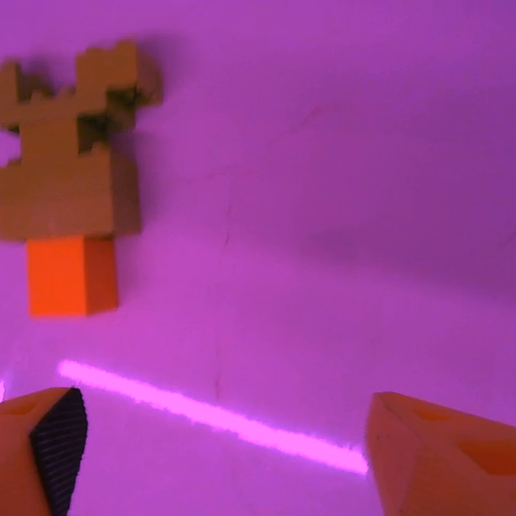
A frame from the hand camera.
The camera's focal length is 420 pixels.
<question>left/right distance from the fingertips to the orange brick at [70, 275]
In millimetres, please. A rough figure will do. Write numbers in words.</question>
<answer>Seventy-two millimetres to the left</answer>
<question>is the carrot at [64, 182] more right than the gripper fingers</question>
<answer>No</answer>
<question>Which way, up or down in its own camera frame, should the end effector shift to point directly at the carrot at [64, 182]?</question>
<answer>Up</answer>
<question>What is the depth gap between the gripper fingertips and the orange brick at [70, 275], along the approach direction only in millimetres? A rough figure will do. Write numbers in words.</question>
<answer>One hundred three millimetres</answer>
